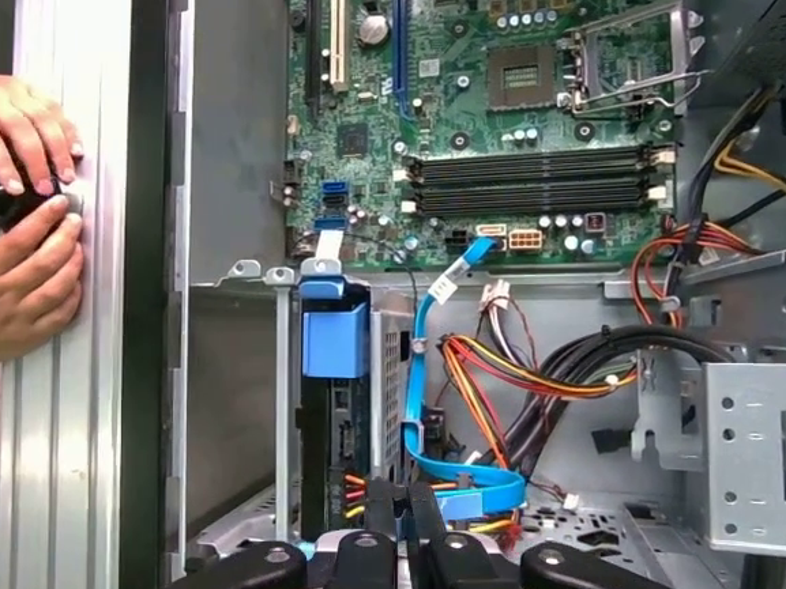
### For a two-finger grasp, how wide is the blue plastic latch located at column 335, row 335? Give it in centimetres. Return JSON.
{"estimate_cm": 2.7}

